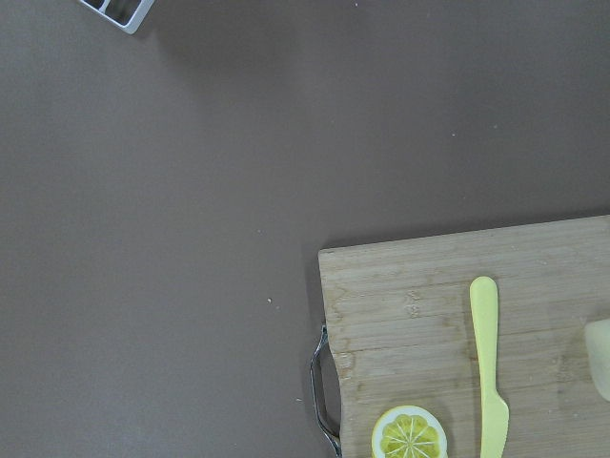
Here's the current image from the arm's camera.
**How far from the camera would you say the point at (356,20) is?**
14 in

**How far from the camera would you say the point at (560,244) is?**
14 in

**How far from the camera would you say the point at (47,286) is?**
15 in

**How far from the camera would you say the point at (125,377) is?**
15 in

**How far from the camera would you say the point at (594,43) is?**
14 in

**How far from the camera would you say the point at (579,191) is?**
15 in

